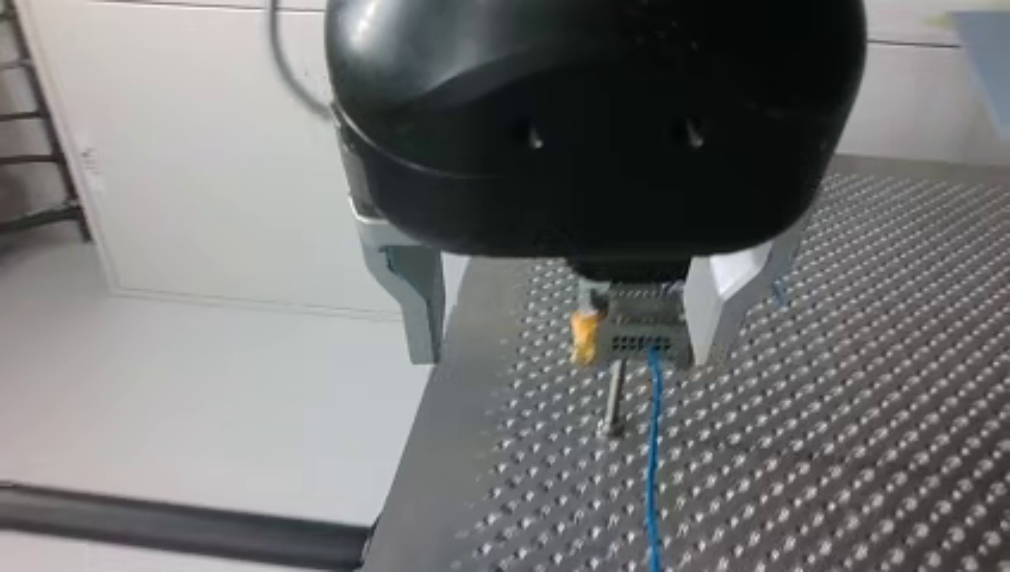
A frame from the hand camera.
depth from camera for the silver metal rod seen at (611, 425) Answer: The camera is 483 millimetres from the silver metal rod seen at (611, 425).
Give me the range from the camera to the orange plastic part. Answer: Estimated at 362 millimetres.
